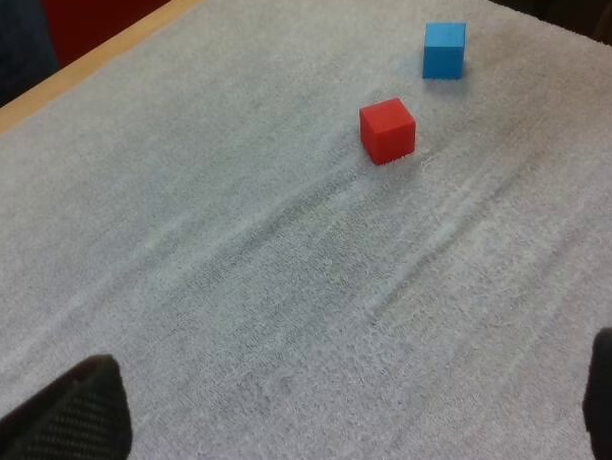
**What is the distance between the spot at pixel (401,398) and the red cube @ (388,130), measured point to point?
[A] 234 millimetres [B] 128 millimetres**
A

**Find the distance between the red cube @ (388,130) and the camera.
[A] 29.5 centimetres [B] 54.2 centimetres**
B

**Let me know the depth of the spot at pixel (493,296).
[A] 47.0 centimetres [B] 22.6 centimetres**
A

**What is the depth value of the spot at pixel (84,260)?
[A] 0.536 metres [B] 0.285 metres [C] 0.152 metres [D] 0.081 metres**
A

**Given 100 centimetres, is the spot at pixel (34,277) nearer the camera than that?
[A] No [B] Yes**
B

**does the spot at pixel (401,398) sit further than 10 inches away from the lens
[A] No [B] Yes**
B

